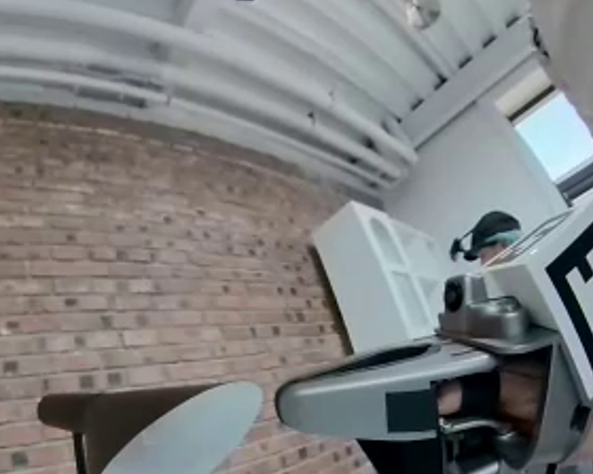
Please report the distance between the lens and pixel x=316, y=121. -> Its depth is about 215.7 cm.
what is distance of pixel x=11, y=337 to the camera -> 56.6 cm from the camera.
Estimate depth: pixel x=253, y=252. -> Approximately 142.1 cm.
Is it pixel x=47, y=138 or pixel x=380, y=108 that's closer to the camera? -> Pixel x=47, y=138 sits closer.
For my depth test, please say which of pixel x=3, y=468 and pixel x=64, y=136 is the farther object. -> Looks like pixel x=64, y=136.
